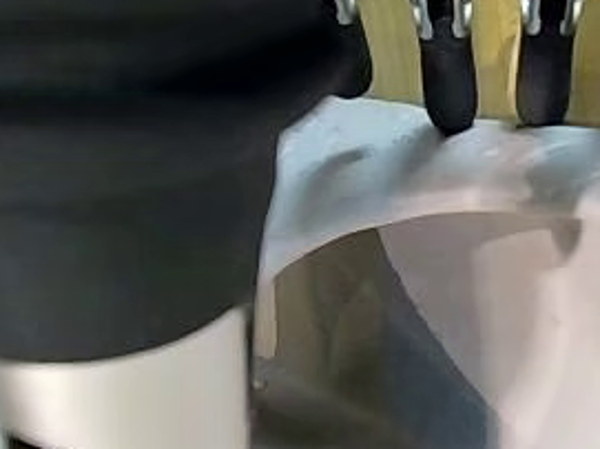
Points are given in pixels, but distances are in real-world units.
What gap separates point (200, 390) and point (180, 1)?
36mm

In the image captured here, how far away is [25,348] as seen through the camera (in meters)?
0.070

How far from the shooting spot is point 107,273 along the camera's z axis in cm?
6.6

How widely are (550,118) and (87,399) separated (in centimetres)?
12.1

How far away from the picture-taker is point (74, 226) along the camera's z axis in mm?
67

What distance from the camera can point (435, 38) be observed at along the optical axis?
13.6 centimetres

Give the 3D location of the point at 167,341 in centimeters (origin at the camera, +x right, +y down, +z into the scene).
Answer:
(-1.2, 1.1, 6.5)

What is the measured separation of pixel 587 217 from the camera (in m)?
0.124

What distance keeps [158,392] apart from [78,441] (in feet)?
0.035

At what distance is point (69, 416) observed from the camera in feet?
0.227

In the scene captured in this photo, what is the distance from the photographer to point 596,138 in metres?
0.129

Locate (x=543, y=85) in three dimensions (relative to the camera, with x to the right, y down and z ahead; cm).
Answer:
(5.5, -3.1, 14.9)

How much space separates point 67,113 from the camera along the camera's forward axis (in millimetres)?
60

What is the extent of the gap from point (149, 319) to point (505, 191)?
8.5cm

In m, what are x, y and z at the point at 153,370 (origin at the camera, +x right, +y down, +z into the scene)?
(-0.013, 0.013, 0.065)

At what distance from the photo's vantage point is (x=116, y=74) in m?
0.054

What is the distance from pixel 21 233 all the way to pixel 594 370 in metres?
0.128

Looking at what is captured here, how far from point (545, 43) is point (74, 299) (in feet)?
0.374
